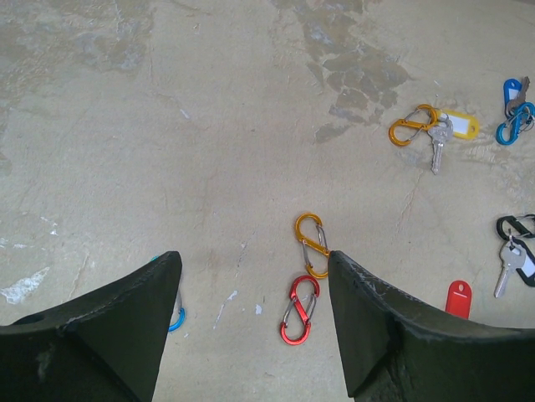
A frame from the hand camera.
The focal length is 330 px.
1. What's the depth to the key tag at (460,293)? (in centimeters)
I'd estimate 27.7 cm.
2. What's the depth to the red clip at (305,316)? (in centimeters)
I'd estimate 24.2 cm.
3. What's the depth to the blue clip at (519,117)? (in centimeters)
I'd estimate 31.1 cm.
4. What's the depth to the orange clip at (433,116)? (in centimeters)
I'd estimate 29.0 cm.
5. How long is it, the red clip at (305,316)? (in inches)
Estimated 2.1 in.
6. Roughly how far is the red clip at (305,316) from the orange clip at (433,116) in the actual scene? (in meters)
Roughly 0.207 m in a straight line.
